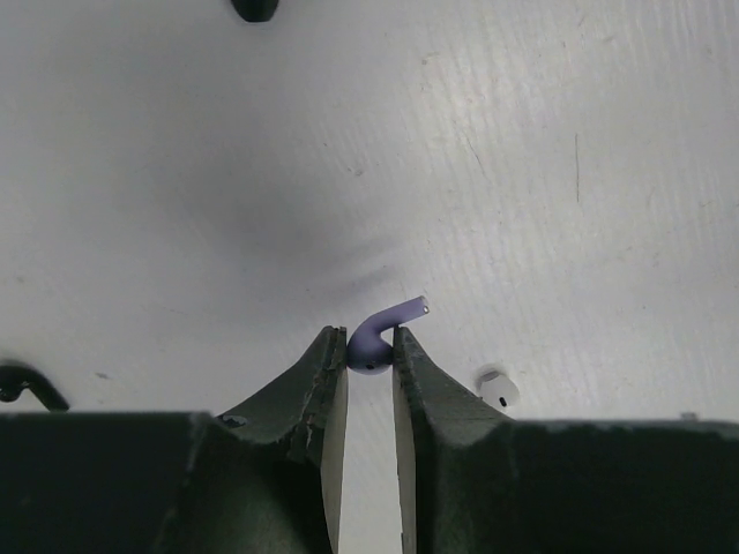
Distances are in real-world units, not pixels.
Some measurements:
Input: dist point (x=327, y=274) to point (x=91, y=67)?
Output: 10.1 cm
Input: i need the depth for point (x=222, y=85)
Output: 14.5 cm
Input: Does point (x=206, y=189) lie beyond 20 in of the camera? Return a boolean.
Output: false
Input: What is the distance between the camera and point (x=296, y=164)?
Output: 15.5 cm
